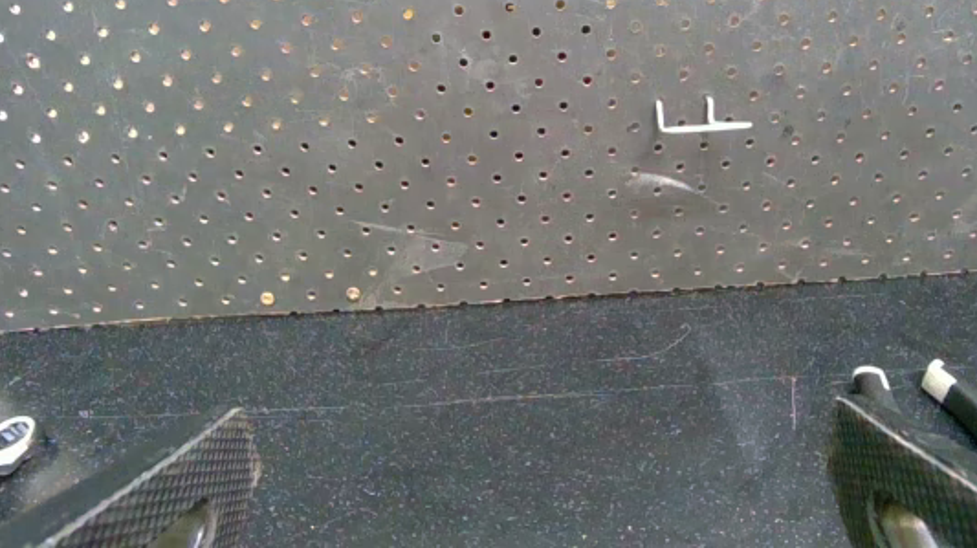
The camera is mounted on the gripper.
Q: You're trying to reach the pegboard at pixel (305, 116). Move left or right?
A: I'd say left.
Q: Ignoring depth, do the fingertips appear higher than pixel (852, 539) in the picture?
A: Yes.
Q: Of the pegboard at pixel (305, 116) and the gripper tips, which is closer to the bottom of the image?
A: The gripper tips are closer to the bottom edge than the pegboard at pixel (305, 116).
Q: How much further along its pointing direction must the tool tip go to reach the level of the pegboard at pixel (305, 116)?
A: Looks like 0.230 m.
